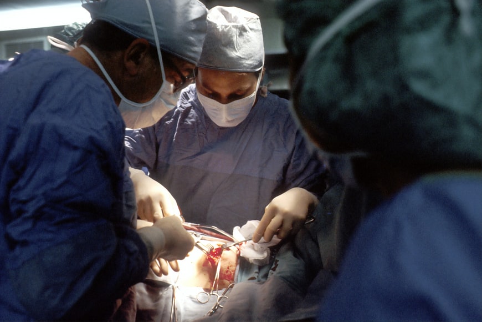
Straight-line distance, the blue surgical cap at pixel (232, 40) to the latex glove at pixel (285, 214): 54cm.
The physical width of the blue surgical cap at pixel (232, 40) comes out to 20cm.
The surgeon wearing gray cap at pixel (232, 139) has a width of 55cm.
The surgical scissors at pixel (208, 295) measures 7cm across.
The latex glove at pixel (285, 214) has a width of 12cm.
